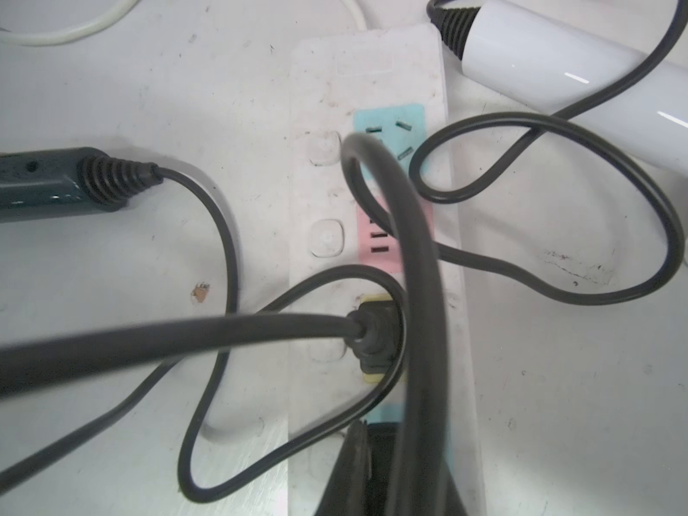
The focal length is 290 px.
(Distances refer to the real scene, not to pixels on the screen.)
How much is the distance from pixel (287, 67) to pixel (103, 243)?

14.8 cm

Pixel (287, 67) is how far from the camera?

18.5 cm

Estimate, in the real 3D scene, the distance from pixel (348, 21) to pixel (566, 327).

20.7 cm

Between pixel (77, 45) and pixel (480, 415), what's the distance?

33.1 cm

